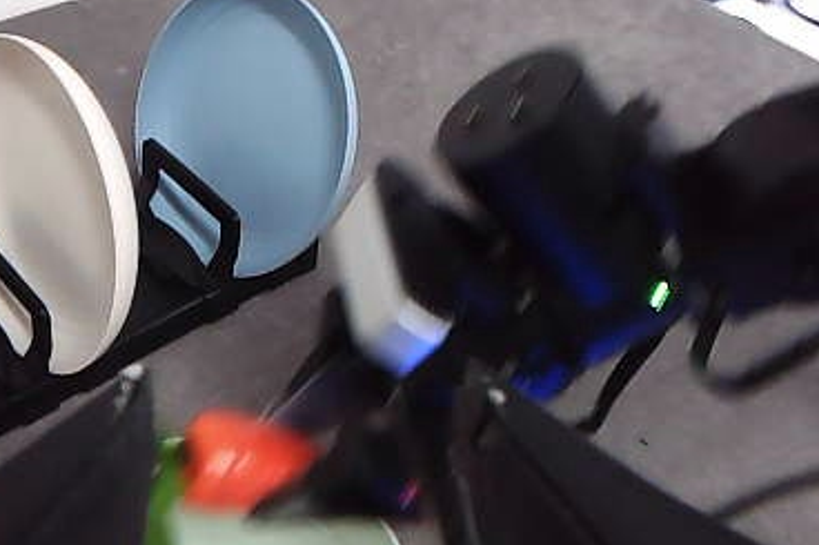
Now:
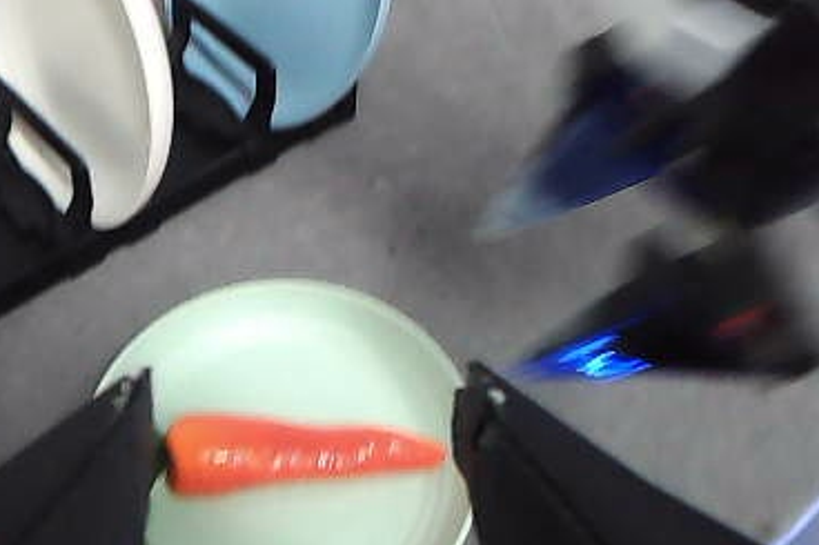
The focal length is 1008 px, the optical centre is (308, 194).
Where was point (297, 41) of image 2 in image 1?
[261, 193]
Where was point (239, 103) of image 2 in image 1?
[203, 251]
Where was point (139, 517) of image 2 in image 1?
on the gripper
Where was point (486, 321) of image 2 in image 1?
hidden
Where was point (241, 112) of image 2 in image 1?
[204, 260]
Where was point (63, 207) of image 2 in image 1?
[22, 351]
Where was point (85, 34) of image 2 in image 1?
[55, 181]
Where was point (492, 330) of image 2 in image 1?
hidden
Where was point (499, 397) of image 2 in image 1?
on the gripper
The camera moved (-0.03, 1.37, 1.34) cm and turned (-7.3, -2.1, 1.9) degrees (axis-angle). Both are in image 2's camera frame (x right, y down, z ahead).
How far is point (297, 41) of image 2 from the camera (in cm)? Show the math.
Match in image 1: (261, 193)
Lens distortion: small
With the camera's turn undone = (261, 193) rotated by (7.3, 2.1, -1.9) degrees = (296, 65)
Disparity in y = 65 − 41 = 24 px
Pixels from centre = 65 − 194 = -129 px
Depth = (focal length × move down − pixels from centre × move ahead) ÷ disparity = (1008 × 1.37 − (-129) × 1.34) ÷ 24 = (1380.96 − (-172.86)) ÷ 24 = 1553.82 ÷ 24 = 64.7 cm
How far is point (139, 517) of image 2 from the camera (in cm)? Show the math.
Match in image 1: it moves with the camera, so can't triangulate
Estimated depth ≈ 12.0 cm
